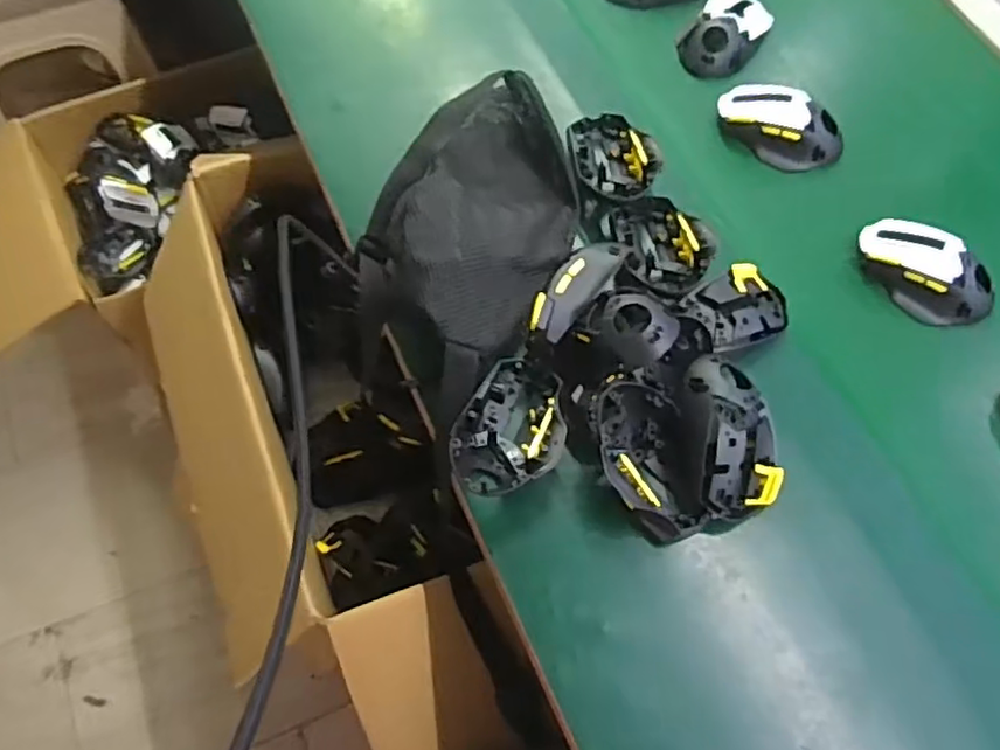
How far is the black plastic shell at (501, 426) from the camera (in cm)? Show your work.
Opposite edges: (508, 358), (508, 493)
Actual size ≈ 10.0 cm
Size in the image = 493 - 358 = 135 px
Focal length ≈ 730 px
Distance from the camera = focal length × actual size / size in the image = 730 × 10.0 / 135 = 54.1 cm
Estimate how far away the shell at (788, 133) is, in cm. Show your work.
Opposite edges: (729, 89), (834, 162)
Actual size ≈ 11.9 cm
Size in the image = √((834 - 729)² + (162 - 89)²) = 128 px
Distance from the camera = focal length × actual size / size in the image = 730 × 11.9 / 128 = 67.9 cm
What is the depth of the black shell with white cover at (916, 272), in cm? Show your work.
Opposite edges: (875, 221), (979, 321)
Actual size ≈ 12.3 cm
Size in the image = √((979 - 875)² + (321 - 221)²) = 144 px
Distance from the camera = focal length × actual size / size in the image = 730 × 12.3 / 144 = 62.4 cm
